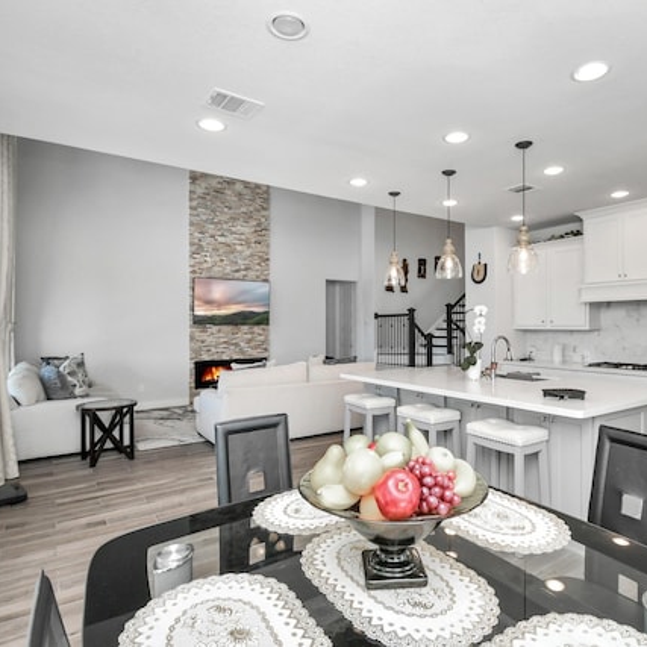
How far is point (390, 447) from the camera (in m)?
1.11
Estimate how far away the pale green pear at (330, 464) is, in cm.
112.3
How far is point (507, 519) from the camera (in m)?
1.37
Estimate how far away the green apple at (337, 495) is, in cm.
101.3
